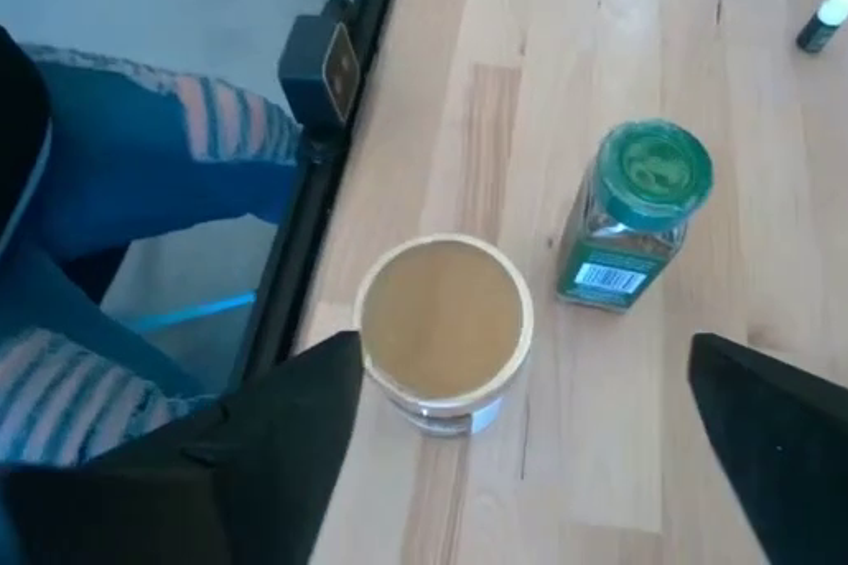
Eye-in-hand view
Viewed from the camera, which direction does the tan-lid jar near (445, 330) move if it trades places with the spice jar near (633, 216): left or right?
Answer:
Right
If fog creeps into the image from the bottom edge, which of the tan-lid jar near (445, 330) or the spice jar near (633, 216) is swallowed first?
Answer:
The tan-lid jar
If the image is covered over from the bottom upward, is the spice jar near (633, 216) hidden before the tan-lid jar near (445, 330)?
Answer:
No
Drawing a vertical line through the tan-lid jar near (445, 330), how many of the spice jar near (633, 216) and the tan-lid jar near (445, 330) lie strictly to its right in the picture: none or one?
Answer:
One
